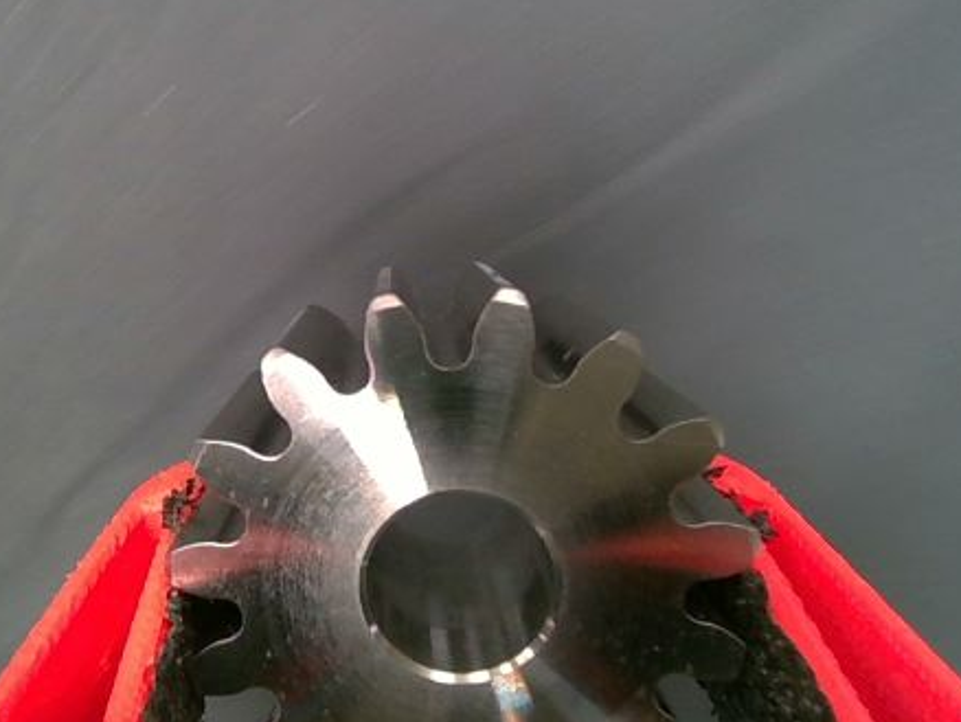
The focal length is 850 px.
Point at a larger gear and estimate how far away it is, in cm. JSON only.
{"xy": [459, 558], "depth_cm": 7.3}
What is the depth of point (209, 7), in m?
0.139
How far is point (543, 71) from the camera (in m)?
0.144
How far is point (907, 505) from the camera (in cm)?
16.2
